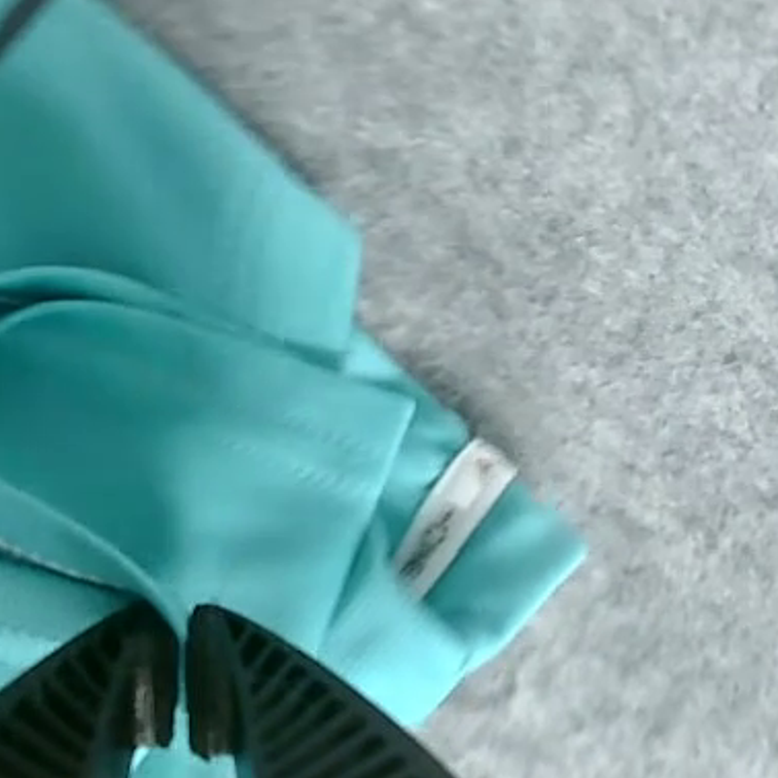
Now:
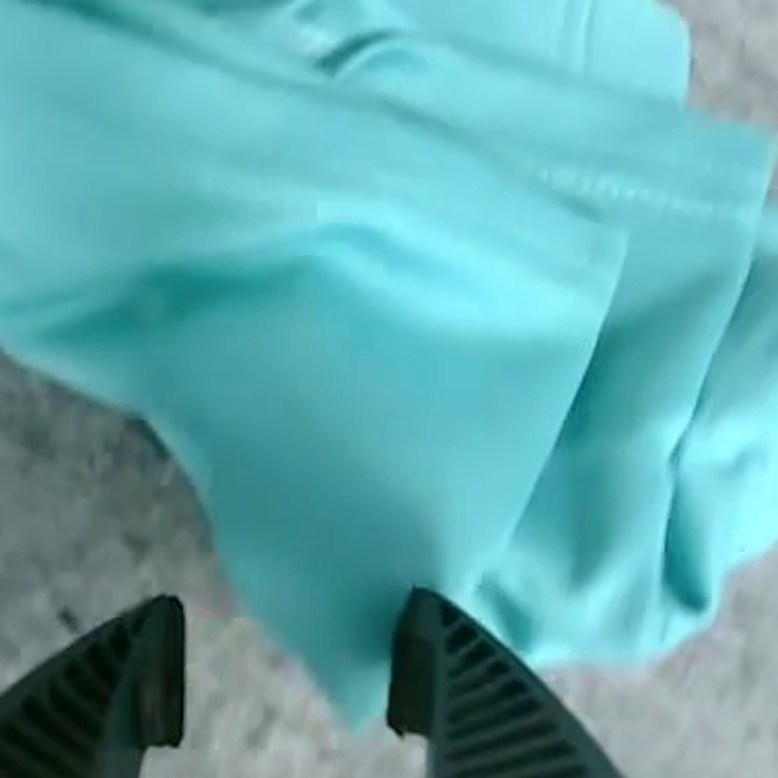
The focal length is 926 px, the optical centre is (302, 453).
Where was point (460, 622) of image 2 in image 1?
on the gripper
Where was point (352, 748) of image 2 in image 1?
out of view
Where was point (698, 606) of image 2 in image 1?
out of view
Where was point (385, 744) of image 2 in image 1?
out of view
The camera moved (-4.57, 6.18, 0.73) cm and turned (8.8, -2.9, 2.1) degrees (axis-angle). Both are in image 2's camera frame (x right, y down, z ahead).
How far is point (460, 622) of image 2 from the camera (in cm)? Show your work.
Same point in image 1: it moves with the camera, so can't triangulate
Depth by eye ≈ 11.7 cm
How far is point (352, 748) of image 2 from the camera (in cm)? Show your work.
Same point in image 1: out of view, so can't triangulate
Depth by eye ≈ 15.4 cm
